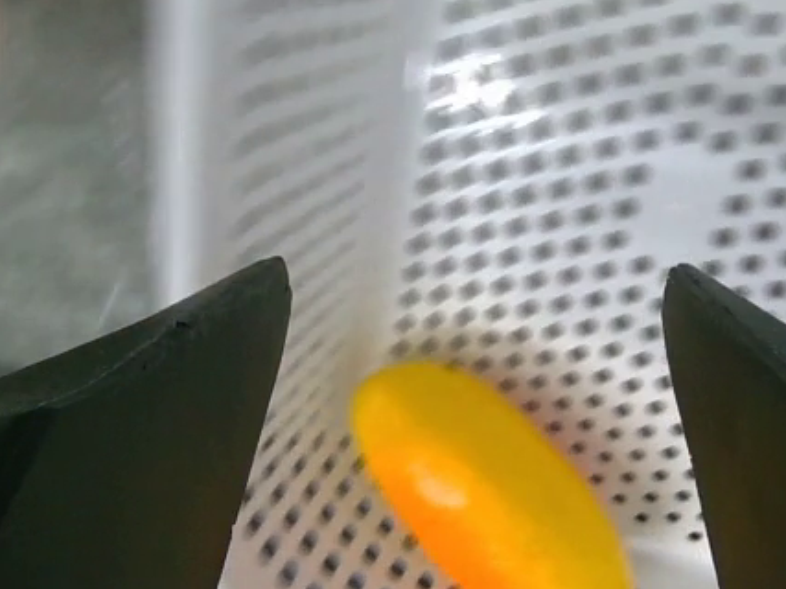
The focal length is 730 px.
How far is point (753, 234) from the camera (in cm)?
22.4
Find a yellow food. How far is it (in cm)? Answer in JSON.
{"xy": [496, 507], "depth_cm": 22.9}
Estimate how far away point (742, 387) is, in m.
0.099
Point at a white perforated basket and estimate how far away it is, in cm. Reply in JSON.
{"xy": [525, 37], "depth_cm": 21.6}
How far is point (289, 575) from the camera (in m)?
0.250
